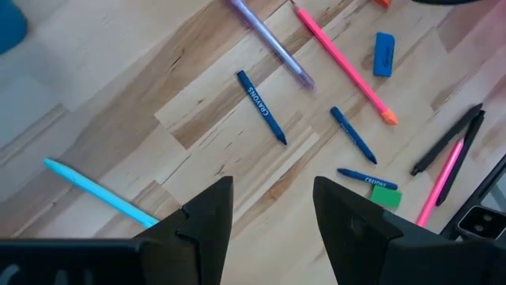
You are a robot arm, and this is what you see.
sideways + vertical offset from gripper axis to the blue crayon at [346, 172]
96 mm to the right, 77 mm down

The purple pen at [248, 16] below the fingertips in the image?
No

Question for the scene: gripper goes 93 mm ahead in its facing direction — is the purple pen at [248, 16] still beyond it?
Yes

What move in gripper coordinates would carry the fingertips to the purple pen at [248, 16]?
17 mm to the left, 88 mm up, 181 mm forward

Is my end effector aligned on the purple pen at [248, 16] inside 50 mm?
No

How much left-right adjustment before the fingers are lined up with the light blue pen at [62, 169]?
173 mm to the left

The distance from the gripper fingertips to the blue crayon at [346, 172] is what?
213 mm

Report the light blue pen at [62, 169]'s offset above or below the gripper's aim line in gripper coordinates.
37 mm down

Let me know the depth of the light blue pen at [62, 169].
214 mm

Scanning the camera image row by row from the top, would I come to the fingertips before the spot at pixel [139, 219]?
Yes

